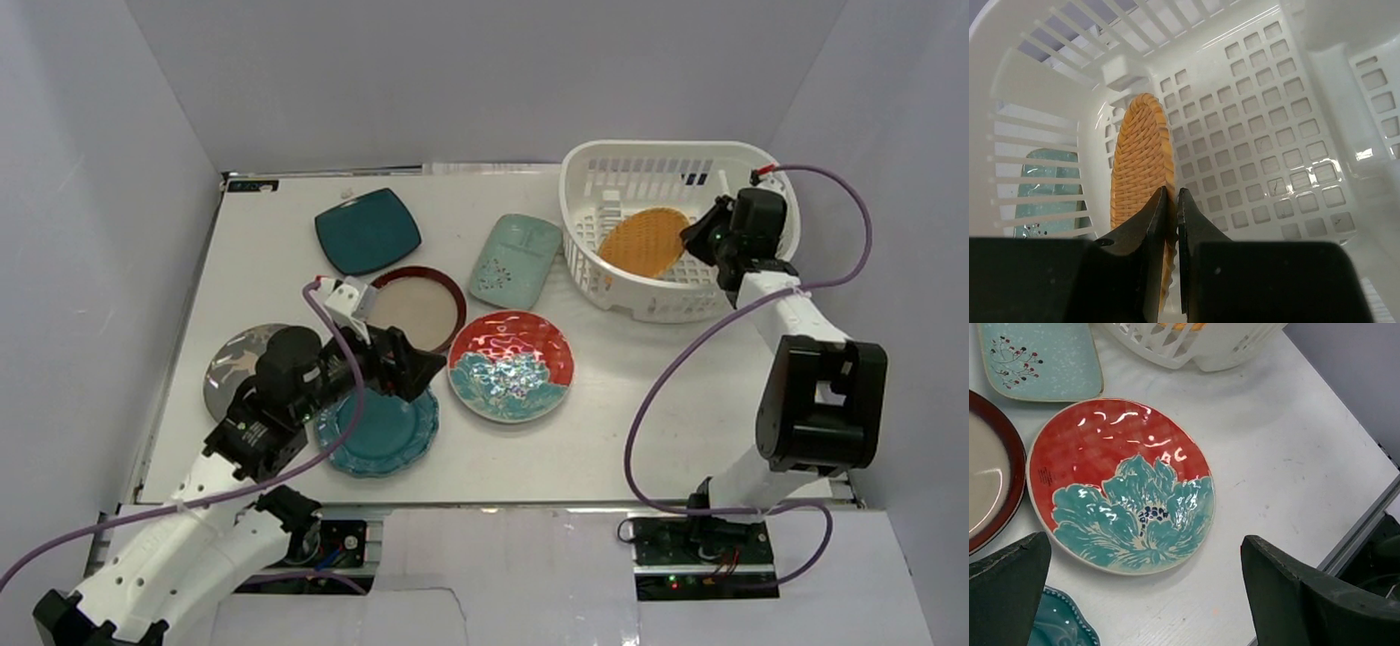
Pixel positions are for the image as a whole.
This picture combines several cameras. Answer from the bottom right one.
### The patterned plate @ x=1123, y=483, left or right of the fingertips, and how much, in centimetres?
left by 3

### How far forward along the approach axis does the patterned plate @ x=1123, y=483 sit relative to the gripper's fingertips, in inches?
8

